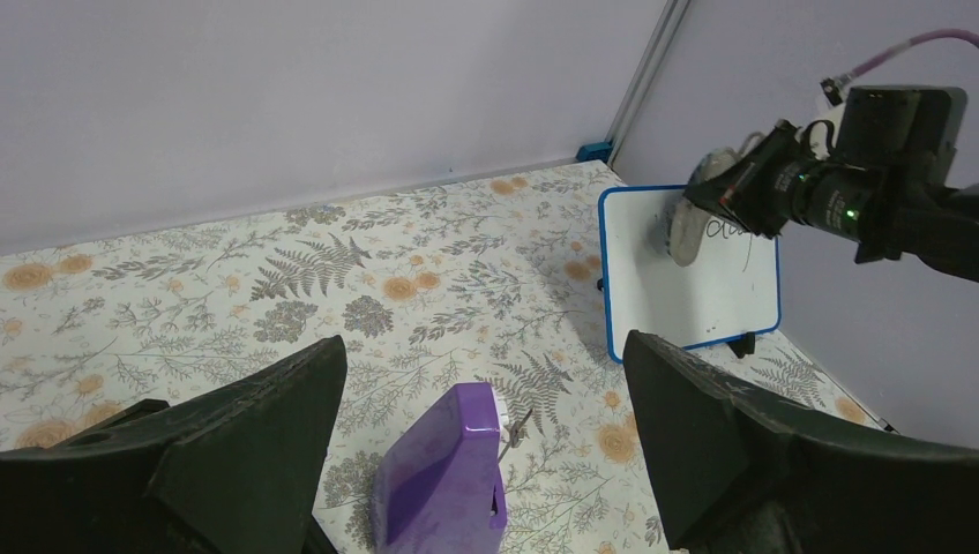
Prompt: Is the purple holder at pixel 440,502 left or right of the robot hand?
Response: Left.

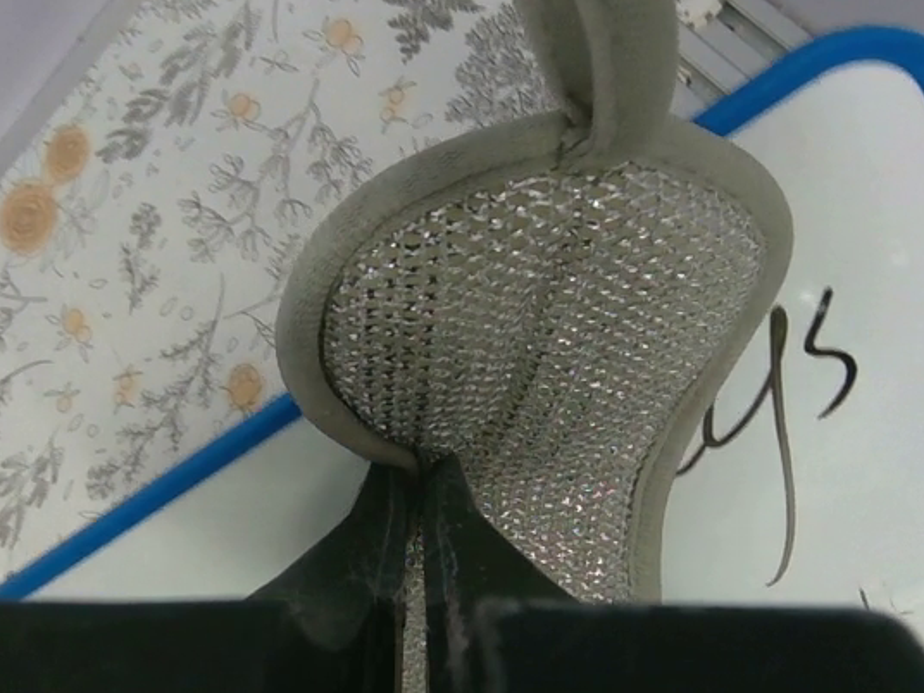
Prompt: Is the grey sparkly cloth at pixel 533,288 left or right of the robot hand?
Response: Right.

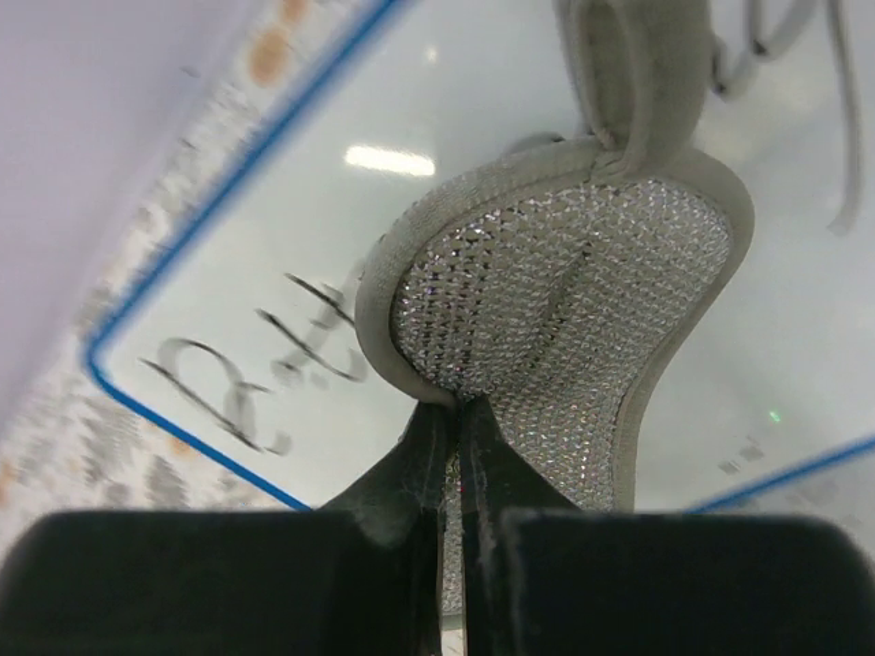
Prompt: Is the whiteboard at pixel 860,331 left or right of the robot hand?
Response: Right.

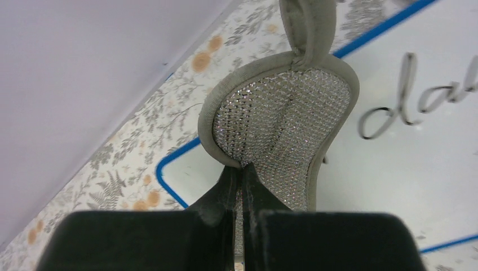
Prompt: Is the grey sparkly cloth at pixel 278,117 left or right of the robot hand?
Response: Right.

